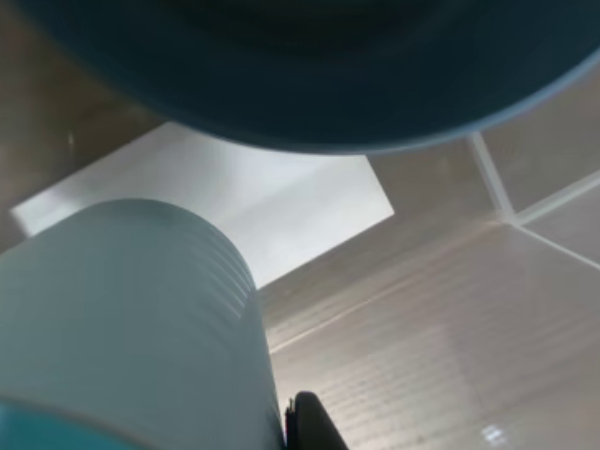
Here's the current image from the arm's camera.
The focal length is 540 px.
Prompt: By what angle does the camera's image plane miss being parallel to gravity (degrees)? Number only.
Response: 78

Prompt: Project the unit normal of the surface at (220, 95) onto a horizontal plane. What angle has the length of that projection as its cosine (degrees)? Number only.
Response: 21

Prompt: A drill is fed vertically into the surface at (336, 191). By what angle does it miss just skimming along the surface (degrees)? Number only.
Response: 88

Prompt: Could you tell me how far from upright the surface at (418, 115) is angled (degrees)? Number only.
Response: 21

